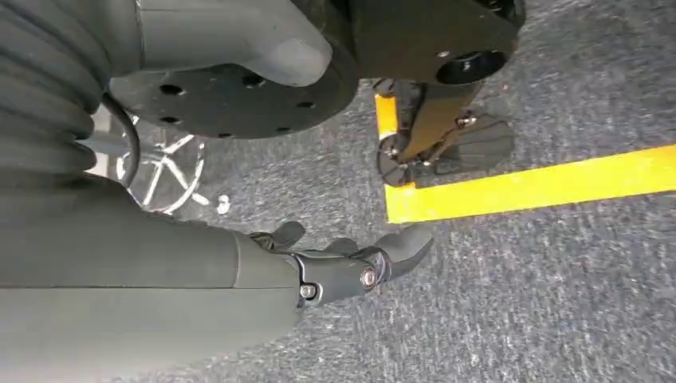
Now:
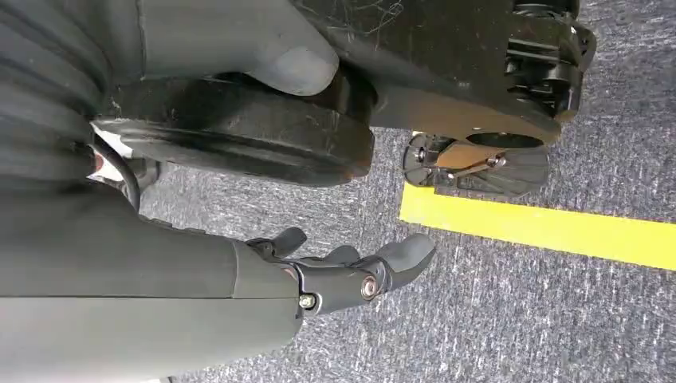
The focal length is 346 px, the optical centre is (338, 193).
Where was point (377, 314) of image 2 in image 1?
[393, 326]
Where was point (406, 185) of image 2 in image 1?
[386, 188]
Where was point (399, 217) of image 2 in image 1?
[388, 221]
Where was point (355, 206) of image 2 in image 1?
[343, 223]
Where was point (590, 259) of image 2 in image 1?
[578, 205]
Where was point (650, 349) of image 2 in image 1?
[662, 273]
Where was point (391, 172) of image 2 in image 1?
[369, 181]
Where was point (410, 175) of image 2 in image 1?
[389, 178]
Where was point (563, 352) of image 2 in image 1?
[584, 303]
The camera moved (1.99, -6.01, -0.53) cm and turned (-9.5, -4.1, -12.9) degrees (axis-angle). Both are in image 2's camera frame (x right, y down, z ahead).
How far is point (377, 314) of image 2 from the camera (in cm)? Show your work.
In image 1: (393, 326)
Lens distortion: small
Corrected for the turn = (393, 326) rotated by (9.5, 4.1, 12.9) degrees = (391, 276)
Disparity in y = 276 - 314 = -38 px
Pixels from centre = 276 - 193 = 83 px
Depth = (focal length · move down - pixels from centre · move ahead) / disparity = (346 · (-6.01) - 83 · (-0.53)) / (-38) = (-2079.46 - (-43.99)) / (-38) = -2035.47 / (-38) = 53.6 cm
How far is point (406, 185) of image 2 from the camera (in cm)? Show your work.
In image 1: (386, 188)
Lens distortion: small
Corrected for the turn = (386, 188) rotated by (9.5, 4.1, 12.9) degrees = (419, 144)
Disparity in y = 144 - 185 = -41 px
Pixels from centre = 144 - 193 = -49 px
Depth = (focal length · move down - pixels from centre · move ahead) / disparity = (346 · (-6.01) - (-49) · (-0.53)) / (-41) = (-2079.46 - 25.97) / (-41) = -2105.43 / (-41) = 51.4 cm
